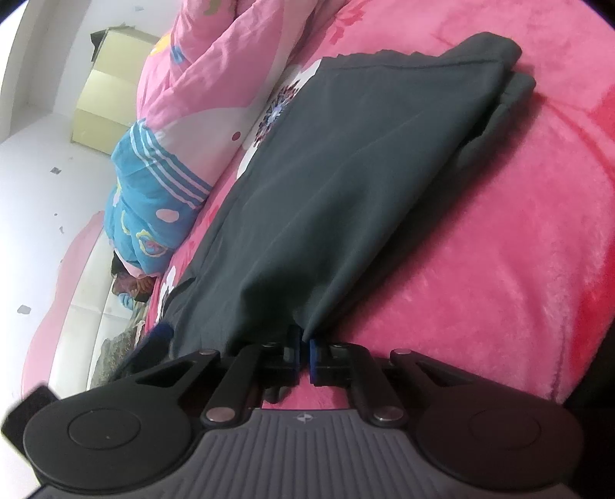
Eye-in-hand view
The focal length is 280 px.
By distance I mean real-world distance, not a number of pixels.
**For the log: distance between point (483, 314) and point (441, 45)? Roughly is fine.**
158 mm

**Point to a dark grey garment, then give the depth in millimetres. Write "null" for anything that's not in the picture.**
(345, 200), 120 mm

